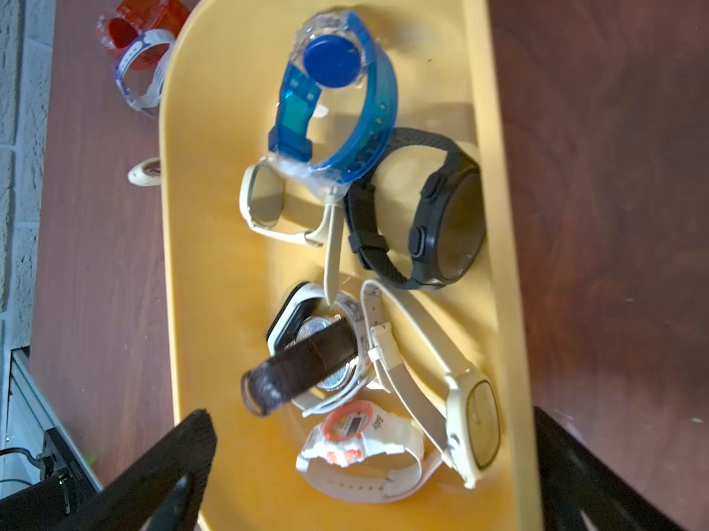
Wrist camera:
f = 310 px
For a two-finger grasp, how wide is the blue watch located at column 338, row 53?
61 millimetres.
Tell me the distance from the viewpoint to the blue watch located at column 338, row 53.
143 millimetres.
